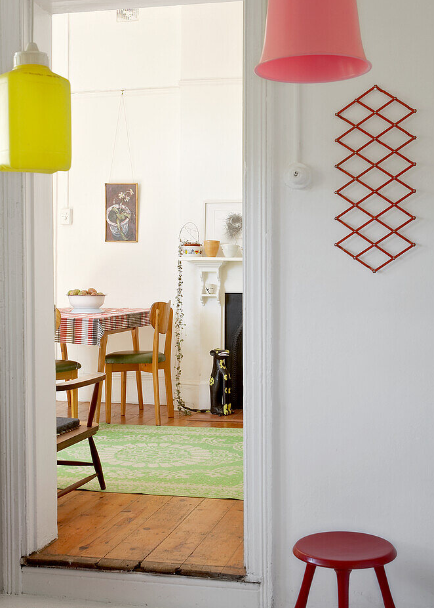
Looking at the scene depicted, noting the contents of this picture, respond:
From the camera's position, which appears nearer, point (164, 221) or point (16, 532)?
point (16, 532)

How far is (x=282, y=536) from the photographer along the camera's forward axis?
9.26 ft

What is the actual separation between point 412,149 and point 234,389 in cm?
410

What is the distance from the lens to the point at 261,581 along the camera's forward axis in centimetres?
280

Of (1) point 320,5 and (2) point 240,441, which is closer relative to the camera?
(1) point 320,5

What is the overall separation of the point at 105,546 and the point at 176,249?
3981 mm

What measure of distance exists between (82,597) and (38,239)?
1554 millimetres

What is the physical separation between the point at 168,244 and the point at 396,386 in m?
4.33

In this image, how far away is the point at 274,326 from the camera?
9.23 ft

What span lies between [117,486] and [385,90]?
107 inches

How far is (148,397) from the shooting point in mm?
6909

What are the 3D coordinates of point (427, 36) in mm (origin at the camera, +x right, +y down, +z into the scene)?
(808, -1025, 2651)

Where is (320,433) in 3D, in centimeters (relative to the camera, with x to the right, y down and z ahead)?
(42, 52, 279)

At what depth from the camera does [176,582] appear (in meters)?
2.88

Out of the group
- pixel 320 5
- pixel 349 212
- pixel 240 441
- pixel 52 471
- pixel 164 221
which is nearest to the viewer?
pixel 320 5

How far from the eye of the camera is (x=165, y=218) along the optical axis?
22.3 ft

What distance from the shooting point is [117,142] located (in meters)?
6.89

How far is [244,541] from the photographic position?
2.92 meters

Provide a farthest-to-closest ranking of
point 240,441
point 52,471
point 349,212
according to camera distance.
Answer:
point 240,441 → point 52,471 → point 349,212

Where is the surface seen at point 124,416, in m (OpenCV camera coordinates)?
(-0.84, 1.02, 6.31)

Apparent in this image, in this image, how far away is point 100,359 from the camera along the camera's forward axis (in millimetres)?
6012

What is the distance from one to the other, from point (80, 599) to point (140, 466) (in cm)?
169

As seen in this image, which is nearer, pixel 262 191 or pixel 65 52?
pixel 262 191
